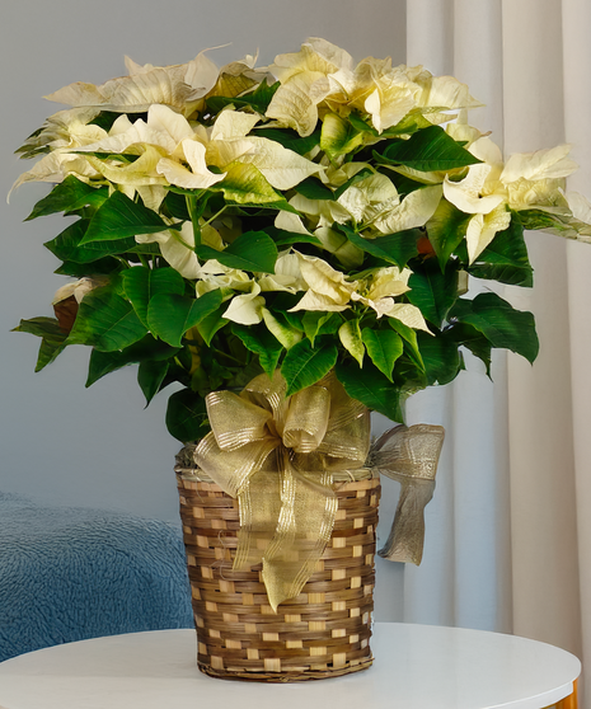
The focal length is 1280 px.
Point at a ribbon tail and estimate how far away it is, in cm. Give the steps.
Position in the image: (299, 533)
Edge pixels: (276, 611), (315, 472)
Apparent span = √((315 - 276)² + (611 - 472)²) = 144 px
Physical span ≈ 14.6 cm
Distance from the camera = focal length · physical span / apparent span = 1280 · 14.6 / 144 = 129.8 cm
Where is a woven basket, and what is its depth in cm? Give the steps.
Position in the image: (299, 619)
Edge pixels: (187, 560), (370, 621)
Apparent span = √((370 - 187)² + (621 - 560)²) = 193 px
Physical span ≈ 19.9 cm
Distance from the camera = focal length · physical span / apparent span = 1280 · 19.9 / 193 = 132.0 cm
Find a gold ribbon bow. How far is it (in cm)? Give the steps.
Position in the image: (284, 472)
Edge pixels: (276, 609), (278, 372)
Apparent span = √((278 - 276)² + (609 - 372)²) = 237 px
Physical span ≈ 23.9 cm
Distance from the camera = focal length · physical span / apparent span = 1280 · 23.9 / 237 = 129.1 cm
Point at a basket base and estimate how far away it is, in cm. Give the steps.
Position in the image: (282, 675)
Edge pixels: (203, 674), (370, 666)
Apparent span = √((370 - 203)² + (674 - 666)²) = 167 px
Physical span ≈ 17.1 cm
Distance from the camera = focal length · physical span / apparent span = 1280 · 17.1 / 167 = 131.1 cm
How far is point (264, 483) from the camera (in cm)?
129.4
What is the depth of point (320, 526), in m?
1.283
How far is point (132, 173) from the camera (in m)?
1.209
